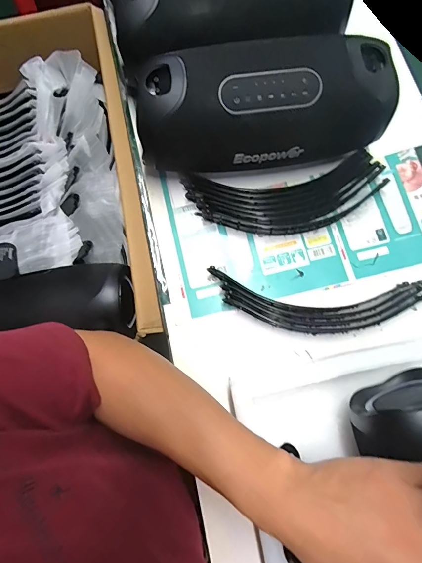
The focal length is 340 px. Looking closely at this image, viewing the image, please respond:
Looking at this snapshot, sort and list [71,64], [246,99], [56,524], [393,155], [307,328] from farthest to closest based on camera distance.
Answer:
[71,64] → [393,155] → [307,328] → [246,99] → [56,524]

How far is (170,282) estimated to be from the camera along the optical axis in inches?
17.20

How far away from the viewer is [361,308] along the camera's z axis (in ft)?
1.34

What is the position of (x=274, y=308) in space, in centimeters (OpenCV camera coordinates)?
(7.7, 3.3, 40.9)

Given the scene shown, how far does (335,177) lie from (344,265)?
0.11 m

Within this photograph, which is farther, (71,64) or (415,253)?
(71,64)

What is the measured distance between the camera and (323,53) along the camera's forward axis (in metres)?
0.36

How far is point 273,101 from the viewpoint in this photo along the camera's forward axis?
0.35m

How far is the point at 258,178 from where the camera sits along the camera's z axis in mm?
459

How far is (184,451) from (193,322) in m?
0.16

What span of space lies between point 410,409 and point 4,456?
0.31m

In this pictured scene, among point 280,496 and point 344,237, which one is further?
point 344,237

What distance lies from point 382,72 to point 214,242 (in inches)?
10.43

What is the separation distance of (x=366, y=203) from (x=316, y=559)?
1.289ft

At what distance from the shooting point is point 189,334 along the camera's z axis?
426 mm

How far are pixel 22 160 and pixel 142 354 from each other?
452 millimetres

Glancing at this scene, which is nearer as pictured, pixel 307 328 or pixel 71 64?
pixel 307 328

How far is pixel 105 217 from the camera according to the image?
1.832 ft

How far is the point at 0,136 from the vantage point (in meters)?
0.61

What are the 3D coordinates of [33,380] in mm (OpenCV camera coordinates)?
(-137, 76, 261)

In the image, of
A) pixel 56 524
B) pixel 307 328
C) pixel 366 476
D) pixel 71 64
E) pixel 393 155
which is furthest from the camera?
pixel 71 64

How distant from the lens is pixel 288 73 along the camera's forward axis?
35.0 centimetres

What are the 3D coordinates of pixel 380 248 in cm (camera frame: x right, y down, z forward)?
(22.0, -4.3, 44.1)
